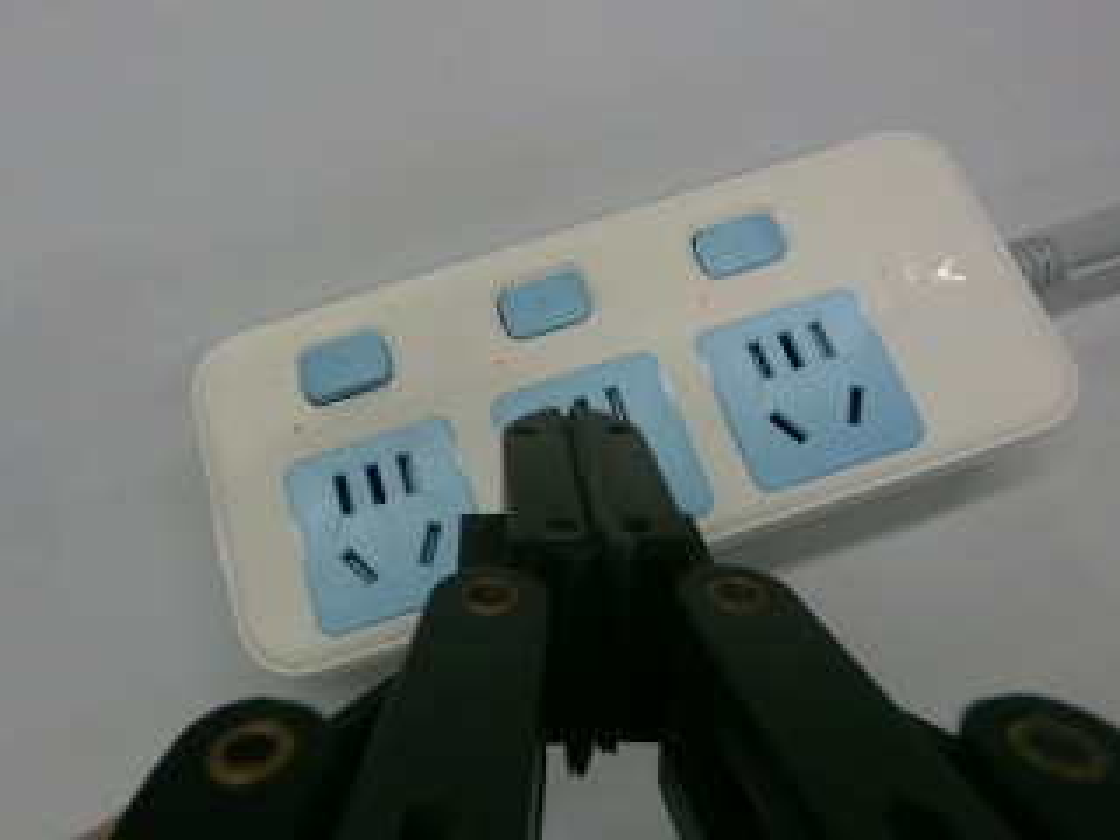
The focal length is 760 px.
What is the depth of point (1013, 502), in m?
0.166
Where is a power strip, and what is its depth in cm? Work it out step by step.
Pixel: (796, 316)
Endpoints: (218, 524), (1014, 267)
Apparent size = √((1014 - 218)² + (524 - 267)²) = 836 px
Real size ≈ 16.4 cm
Distance = focal length · real size / apparent size = 760 · 16.4 / 836 = 14.9 cm
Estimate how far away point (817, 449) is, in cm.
14.1
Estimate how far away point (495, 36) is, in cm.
21.3
